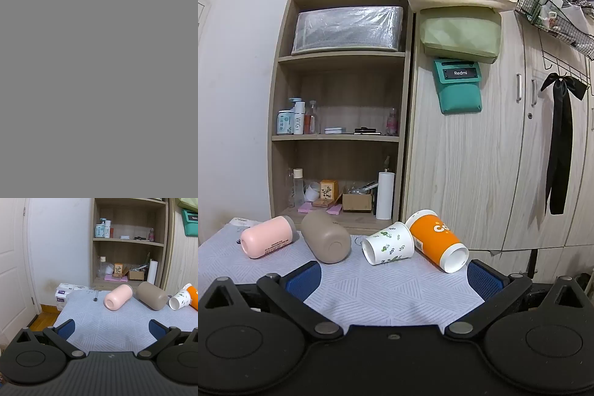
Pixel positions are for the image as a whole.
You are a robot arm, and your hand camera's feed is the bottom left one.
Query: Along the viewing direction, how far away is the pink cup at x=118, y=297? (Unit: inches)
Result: 14.2 in
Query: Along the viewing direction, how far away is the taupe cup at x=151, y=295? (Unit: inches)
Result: 14.7 in
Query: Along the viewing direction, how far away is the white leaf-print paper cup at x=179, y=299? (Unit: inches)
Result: 14.6 in
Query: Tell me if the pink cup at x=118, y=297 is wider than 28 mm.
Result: Yes
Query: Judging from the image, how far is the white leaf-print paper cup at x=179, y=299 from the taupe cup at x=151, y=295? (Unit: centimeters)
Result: 11.7 cm
